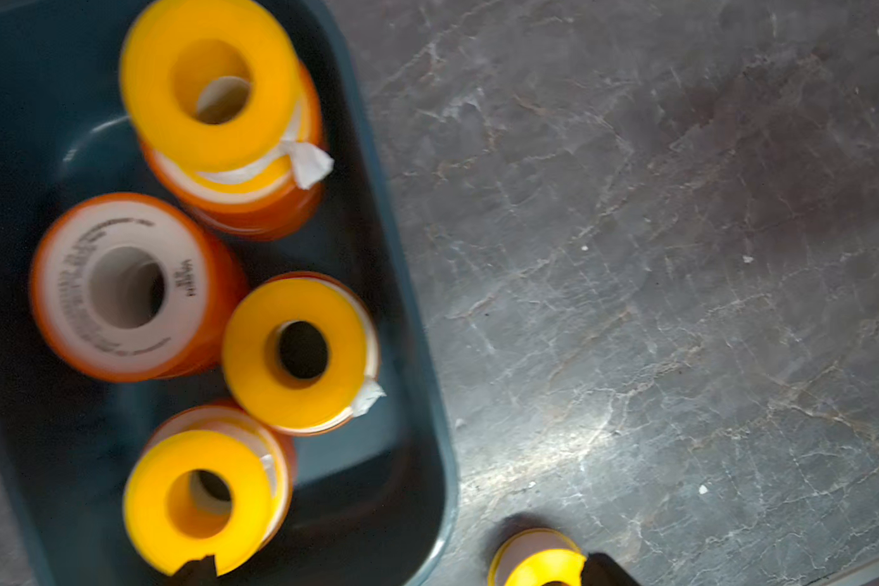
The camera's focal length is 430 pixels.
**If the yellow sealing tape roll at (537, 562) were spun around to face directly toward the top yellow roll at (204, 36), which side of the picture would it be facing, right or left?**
left

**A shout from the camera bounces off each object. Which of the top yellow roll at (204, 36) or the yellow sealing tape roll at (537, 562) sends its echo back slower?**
the yellow sealing tape roll

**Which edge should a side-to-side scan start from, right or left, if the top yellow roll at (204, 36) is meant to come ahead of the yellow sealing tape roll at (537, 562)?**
left

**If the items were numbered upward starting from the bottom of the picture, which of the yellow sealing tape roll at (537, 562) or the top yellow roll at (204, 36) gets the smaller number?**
the yellow sealing tape roll

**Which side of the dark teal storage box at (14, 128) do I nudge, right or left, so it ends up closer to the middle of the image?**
left

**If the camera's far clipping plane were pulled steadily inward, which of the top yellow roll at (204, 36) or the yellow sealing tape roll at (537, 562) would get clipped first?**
the yellow sealing tape roll

